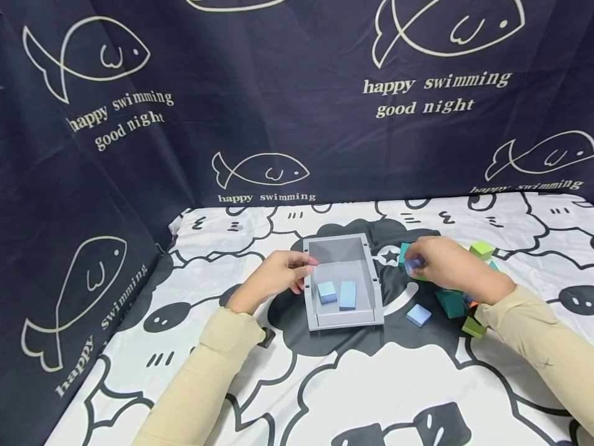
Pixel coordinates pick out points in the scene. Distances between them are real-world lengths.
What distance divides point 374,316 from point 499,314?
18.2 cm

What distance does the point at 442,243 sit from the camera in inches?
16.06

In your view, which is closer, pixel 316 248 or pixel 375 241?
pixel 316 248

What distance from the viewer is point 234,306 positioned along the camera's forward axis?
413 millimetres

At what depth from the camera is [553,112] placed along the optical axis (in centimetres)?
52.3

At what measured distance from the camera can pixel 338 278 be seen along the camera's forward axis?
22.33 inches

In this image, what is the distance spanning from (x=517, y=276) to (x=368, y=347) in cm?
31.8

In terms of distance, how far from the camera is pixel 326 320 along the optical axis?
474mm

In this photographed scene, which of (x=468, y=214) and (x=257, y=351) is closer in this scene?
(x=257, y=351)

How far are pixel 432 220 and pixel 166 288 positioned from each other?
604mm

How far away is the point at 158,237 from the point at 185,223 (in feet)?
0.25

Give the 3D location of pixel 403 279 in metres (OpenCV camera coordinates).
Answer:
(0.206, 0.120, 0.546)

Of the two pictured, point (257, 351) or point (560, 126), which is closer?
point (257, 351)

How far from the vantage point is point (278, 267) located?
1.490 ft

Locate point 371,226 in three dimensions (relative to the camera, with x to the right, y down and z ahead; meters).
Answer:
(0.179, 0.009, 0.679)

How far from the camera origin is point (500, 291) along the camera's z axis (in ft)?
1.11

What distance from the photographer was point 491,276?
0.36 metres

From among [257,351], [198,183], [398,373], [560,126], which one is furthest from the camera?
[198,183]

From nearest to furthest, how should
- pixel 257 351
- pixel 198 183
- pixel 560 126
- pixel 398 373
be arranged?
pixel 398 373
pixel 257 351
pixel 560 126
pixel 198 183

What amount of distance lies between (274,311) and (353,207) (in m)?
0.35

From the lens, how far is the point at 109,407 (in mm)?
451

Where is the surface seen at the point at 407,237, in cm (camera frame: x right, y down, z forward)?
(24.5, 3.6, 62.5)

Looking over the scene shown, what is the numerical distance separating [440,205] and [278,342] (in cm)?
51.2
